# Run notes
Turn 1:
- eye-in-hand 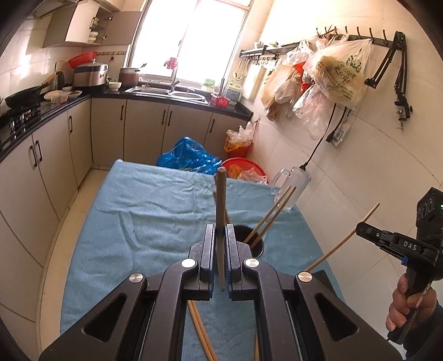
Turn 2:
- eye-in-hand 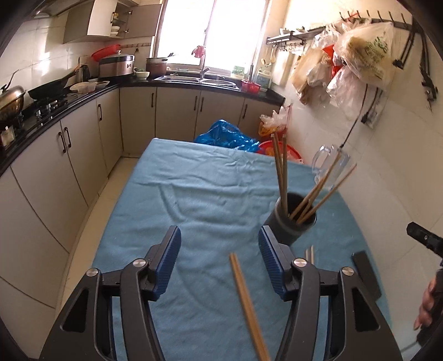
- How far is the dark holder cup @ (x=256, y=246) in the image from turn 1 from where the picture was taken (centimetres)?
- About 32.4 centimetres.
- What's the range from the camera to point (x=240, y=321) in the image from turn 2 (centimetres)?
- About 20.4 centimetres.
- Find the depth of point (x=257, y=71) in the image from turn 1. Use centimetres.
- About 126.7 centimetres.
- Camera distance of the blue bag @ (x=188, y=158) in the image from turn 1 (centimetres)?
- About 91.9 centimetres.
